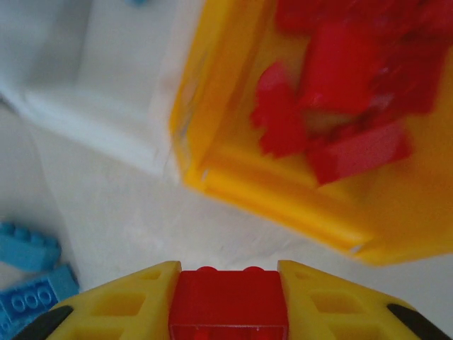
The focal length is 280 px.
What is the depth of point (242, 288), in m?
0.076
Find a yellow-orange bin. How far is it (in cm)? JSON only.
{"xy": [387, 215], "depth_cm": 14.2}
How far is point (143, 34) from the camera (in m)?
0.187
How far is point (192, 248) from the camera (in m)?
0.212
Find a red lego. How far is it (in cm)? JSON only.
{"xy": [361, 146], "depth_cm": 14.1}
